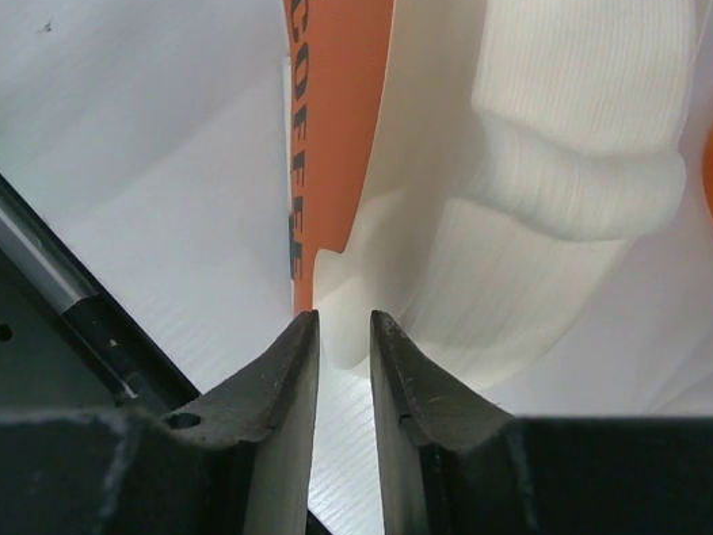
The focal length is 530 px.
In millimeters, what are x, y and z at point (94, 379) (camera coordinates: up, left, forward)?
(-43, 99, 198)

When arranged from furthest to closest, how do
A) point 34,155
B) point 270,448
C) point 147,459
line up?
point 34,155
point 270,448
point 147,459

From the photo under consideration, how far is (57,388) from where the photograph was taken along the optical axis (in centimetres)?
19.7

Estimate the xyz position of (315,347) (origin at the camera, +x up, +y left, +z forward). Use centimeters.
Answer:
(-1.9, 1.0, 12.8)

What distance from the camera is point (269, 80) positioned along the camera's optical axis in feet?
0.672

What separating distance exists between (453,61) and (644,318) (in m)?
0.170

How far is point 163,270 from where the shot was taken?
8.06 inches

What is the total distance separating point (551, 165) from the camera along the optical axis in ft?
0.354

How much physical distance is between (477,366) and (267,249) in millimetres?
97

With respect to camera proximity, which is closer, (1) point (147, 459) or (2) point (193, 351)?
(1) point (147, 459)

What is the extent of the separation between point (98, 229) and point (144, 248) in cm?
1.9

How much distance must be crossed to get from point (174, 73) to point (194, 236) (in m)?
0.063

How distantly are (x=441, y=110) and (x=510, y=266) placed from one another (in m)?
0.039

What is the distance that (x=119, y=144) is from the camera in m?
0.200

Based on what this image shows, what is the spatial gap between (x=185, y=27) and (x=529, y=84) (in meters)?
0.148

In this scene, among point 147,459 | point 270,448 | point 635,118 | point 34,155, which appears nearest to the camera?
point 147,459

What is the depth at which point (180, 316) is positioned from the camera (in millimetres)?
206

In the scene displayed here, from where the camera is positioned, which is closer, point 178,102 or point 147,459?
point 147,459

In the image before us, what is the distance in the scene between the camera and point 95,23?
19.7 centimetres

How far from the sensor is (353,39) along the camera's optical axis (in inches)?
4.46

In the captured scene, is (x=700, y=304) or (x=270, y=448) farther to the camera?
(x=700, y=304)

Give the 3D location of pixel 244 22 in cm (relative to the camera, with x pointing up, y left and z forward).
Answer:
(9.5, 4.3, 20.2)

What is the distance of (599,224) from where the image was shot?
11.2 centimetres
